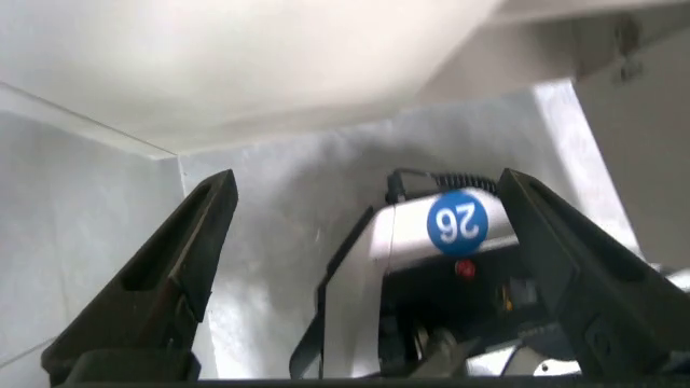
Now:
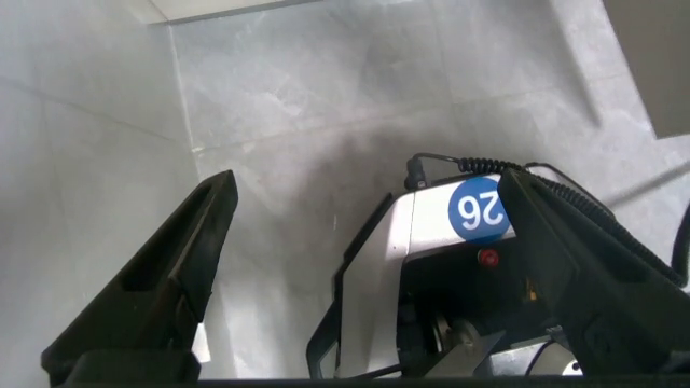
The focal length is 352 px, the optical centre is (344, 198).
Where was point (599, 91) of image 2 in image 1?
[590, 205]
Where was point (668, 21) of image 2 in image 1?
[657, 177]
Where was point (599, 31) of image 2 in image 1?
[590, 149]
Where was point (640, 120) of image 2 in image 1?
[628, 232]
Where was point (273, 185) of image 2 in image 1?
[277, 305]
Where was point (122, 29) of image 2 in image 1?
[132, 191]
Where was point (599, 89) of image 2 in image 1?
[590, 204]
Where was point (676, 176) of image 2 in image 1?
hidden
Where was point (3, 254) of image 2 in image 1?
out of view
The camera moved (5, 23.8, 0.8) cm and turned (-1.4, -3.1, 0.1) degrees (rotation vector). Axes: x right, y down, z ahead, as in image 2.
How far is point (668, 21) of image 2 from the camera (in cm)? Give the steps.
Same point in image 1: (657, 177)
Lens distortion: small
With the camera's turn undone = (657, 177) rotated by (1.4, 3.1, -0.1) degrees = (693, 166)
Parallax in y = 166 - 21 = 145 px
Pixels from centre = 166 - 198 = -32 px
Depth = (focal length × move down - pixels from centre × move ahead) / parallax = (352 × 23.8 - (-32) × 0.8) / 145 = (8377.6 - (-25.6)) / 145 = 8403.2 / 145 = 58.0 cm
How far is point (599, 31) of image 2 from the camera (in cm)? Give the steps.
Same point in image 1: (590, 149)
Lens distortion: small
With the camera's turn undone = (590, 149) rotated by (1.4, 3.1, -0.1) degrees = (620, 138)
Parallax in y = 138 - 31 = 107 px
Pixels from centre = 138 - 198 = -60 px
Depth = (focal length × move down - pixels from centre × move ahead) / parallax = (352 × 23.8 - (-60) × 0.8) / 107 = (8377.6 - (-48)) / 107 = 8425.6 / 107 = 78.7 cm
